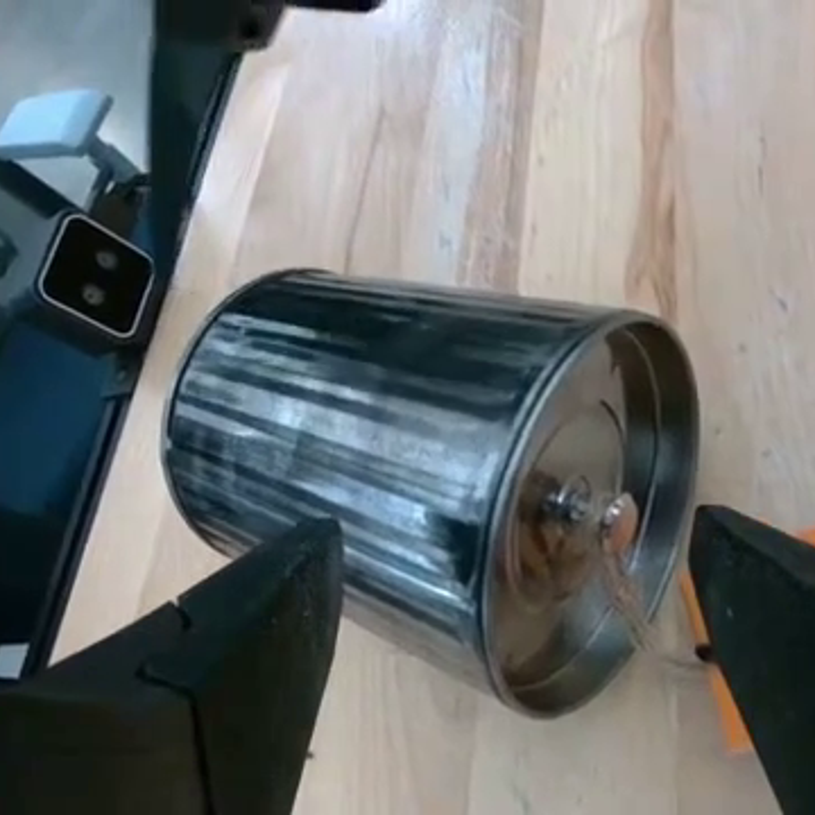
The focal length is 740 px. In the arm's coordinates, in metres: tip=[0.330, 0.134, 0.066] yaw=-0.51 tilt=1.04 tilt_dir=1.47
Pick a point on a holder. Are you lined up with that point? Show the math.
Holder: pixel (419, 510)
Spot straight below the gripper: (512, 538)
Gap right in the picture ~ -0.014 m
Gap up in the picture ~ 0.006 m
Picture right, in the arm's axes = (cos(yaw), sin(yaw)) = (cos(-0.51), sin(-0.51)) = (0.873, -0.488)
Picture up, in the arm's axes = (-sin(yaw), cos(yaw)) = (0.488, 0.873)
Move = gap right * picture right + gap up * picture up = -0.014 * (0.873, -0.488) + 0.006 * (0.488, 0.873) = (-0.009, 0.012) m
Target = tip + move = (0.330, 0.134) + (-0.009, 0.012) = (0.321, 0.146) m
Length of the move = sqrt((-0.009)**2 + 0.012**2) = 0.015 m
Lined up (within 0.02 m)? 0.015 < 0.02, so yes
